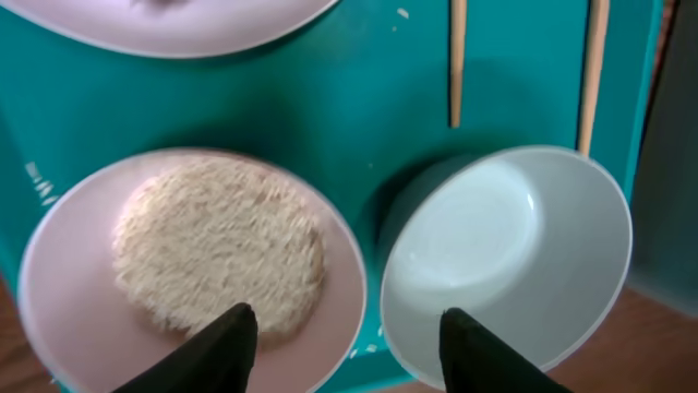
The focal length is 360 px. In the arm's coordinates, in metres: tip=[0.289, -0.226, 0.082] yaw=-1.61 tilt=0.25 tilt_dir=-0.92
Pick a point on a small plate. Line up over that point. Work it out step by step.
Small plate: pixel (49, 257)
Where the gripper would land: (318, 226)
Error right in the picture ≈ -0.096 m
Error up in the picture ≈ 0.004 m
Picture right, in the arm's axes = (cos(yaw), sin(yaw)) = (cos(-1.61), sin(-1.61)) = (-0.039, -0.999)
Picture up, in the arm's axes = (-sin(yaw), cos(yaw)) = (0.999, -0.039)
Move = error right · picture right + error up · picture up = -0.096 · (-0.039, -0.999) + 0.004 · (0.999, -0.039) = (0.008, 0.096) m
Target = tip + move = (0.289, -0.226) + (0.008, 0.096) = (0.297, -0.130) m
Length of the move = √(0.008² + 0.096²) = 0.096 m
Already lined up (within 0.02 m)? 0.096 ≥ 0.02, so no
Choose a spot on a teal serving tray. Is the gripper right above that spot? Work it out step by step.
Teal serving tray: pixel (360, 120)
Where the gripper would land: (318, 226)
Error right in the picture ≈ 0.022 m
Error up in the picture ≈ 0.046 m
Picture right, in the arm's axes = (cos(yaw), sin(yaw)) = (cos(-1.61), sin(-1.61)) = (-0.039, -0.999)
Picture up, in the arm's axes = (-sin(yaw), cos(yaw)) = (0.999, -0.039)
Move = error right · picture right + error up · picture up = 0.022 · (-0.039, -0.999) + 0.046 · (0.999, -0.039) = (0.045, -0.024) m
Target = tip + move = (0.289, -0.226) + (0.045, -0.024) = (0.334, -0.250) m
Length of the move = √(0.045² + (-0.024)²) = 0.051 m
Lined up (within 0.02 m)? 0.051 ≥ 0.02, so no
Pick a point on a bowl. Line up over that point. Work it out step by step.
Bowl: pixel (507, 257)
Where the gripper would land: (318, 226)
Error right in the picture ≈ 0.111 m
Error up in the picture ≈ -0.032 m
Picture right, in the arm's axes = (cos(yaw), sin(yaw)) = (cos(-1.61), sin(-1.61)) = (-0.039, -0.999)
Picture up, in the arm's axes = (-sin(yaw), cos(yaw)) = (0.999, -0.039)
Move = error right · picture right + error up · picture up = 0.111 · (-0.039, -0.999) + (-0.032) · (0.999, -0.039) = (-0.036, -0.110) m
Target = tip + move = (0.289, -0.226) + (-0.036, -0.110) = (0.253, -0.336) m
Length of the move = √((-0.036)² + (-0.110)²) = 0.116 m
Already lined up (within 0.02 m)? 0.116 ≥ 0.02, so no
